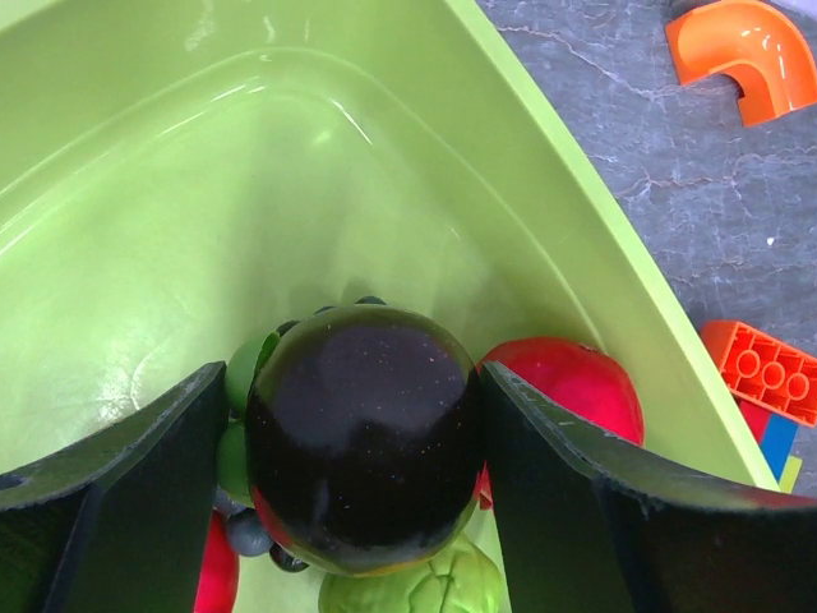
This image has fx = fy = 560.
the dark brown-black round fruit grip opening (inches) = 2.1
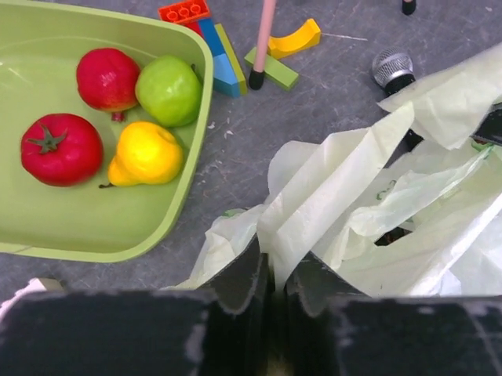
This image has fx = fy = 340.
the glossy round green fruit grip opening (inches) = 2.7
